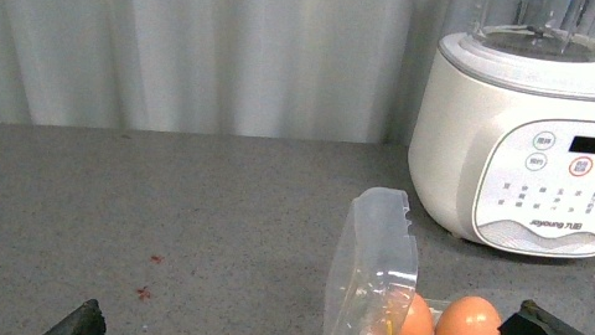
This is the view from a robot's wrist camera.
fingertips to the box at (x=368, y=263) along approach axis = 12.8 cm
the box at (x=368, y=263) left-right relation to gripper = right
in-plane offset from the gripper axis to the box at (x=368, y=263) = right 4.8 cm and down 7.8 cm
